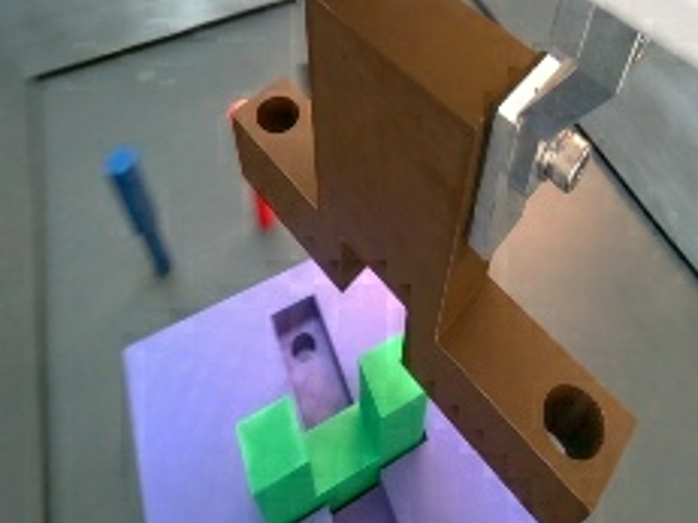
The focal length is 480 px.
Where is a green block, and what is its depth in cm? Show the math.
Pixel: (394, 403)
Edge pixels: (369, 351), (409, 445)
Size in pixels = √((409 − 369)² + (445 − 351)²) = 102 px
True size ≈ 5.6 cm
Depth = focal length × true size / size in pixels = 480 × 5.6 / 102 = 26.4 cm
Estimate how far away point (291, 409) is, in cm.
24.9
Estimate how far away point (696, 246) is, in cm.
42.6
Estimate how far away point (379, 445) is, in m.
0.273
